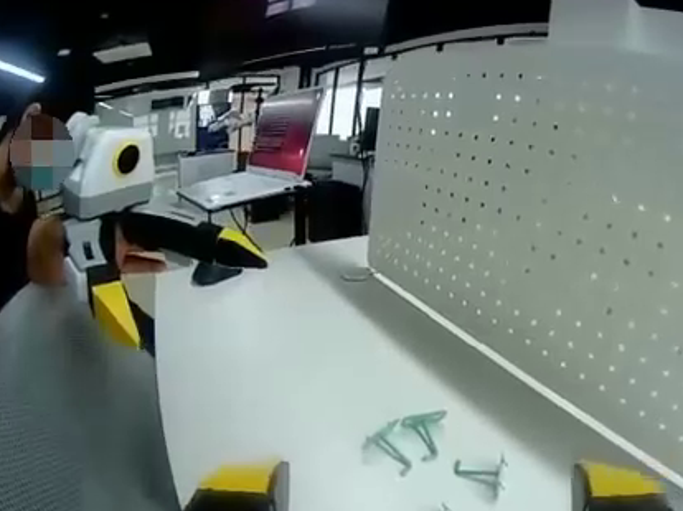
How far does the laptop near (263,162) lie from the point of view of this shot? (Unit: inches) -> 38.8 inches.
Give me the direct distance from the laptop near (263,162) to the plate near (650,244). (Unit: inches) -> 37.6 inches.
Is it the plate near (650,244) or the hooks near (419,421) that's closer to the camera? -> The plate.
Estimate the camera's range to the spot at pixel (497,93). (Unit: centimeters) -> 33.0 centimeters.
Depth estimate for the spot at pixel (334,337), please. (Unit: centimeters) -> 44.1 centimeters.
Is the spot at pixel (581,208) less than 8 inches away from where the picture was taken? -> No.
